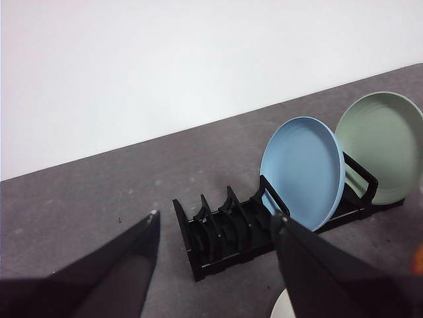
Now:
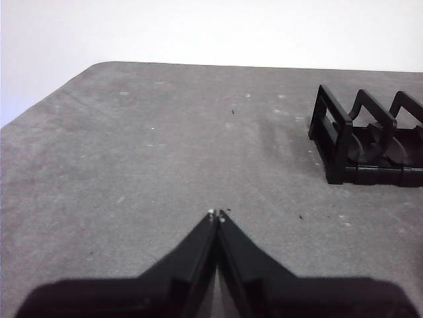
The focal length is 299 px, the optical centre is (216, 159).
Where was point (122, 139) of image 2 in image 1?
hidden
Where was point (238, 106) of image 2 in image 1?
[124, 210]
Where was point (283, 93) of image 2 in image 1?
[159, 176]
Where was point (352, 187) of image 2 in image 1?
[211, 279]
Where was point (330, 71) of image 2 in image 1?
[195, 129]
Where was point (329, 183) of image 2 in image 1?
[196, 281]
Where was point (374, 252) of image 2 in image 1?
out of view
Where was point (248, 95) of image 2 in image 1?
[131, 191]
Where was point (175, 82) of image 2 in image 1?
[63, 196]
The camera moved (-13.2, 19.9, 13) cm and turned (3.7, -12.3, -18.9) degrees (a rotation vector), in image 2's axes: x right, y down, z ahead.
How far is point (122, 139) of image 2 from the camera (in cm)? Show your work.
Match in image 1: hidden, so can't triangulate
Depth ≈ 42.6 cm
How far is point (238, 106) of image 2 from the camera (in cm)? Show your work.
Match in image 1: (124, 210)
Lens distortion: small
Corrected for the turn = (124, 210) rotated by (-3.7, 12.3, 18.9) degrees = (175, 206)
Shift in y = 206 - 106 = 100 px
Pixels from centre = 206 - 159 = 47 px
Depth = (focal length × move down - pixels from centre × move ahead) / shift = (299 × 19.9 - 47 × 13) / 100 = (5950.1 - 611) / 100 = 5339.1 / 100 = 53.4 cm
